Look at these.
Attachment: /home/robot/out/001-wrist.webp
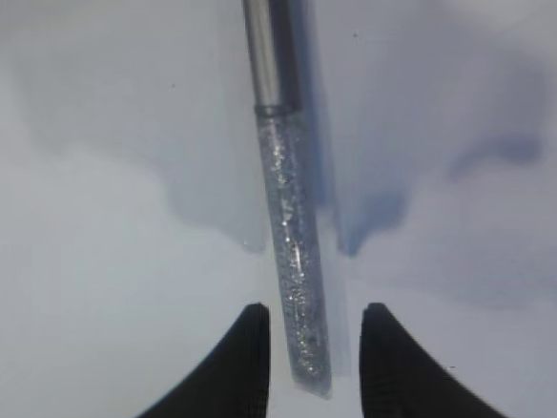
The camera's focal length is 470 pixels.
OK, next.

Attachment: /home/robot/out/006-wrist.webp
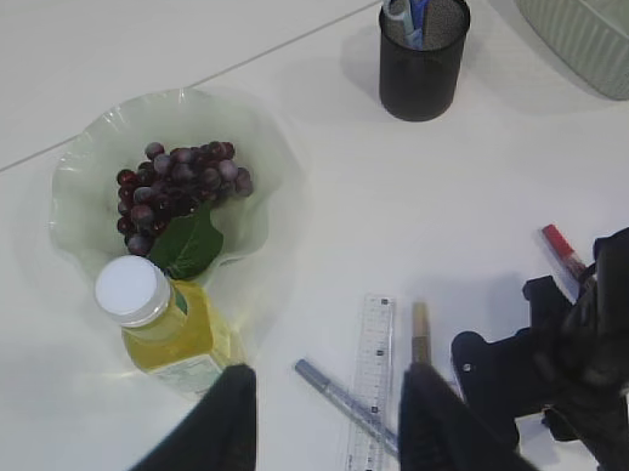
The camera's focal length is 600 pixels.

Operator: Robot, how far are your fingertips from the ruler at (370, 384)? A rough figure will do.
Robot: About 16 inches.
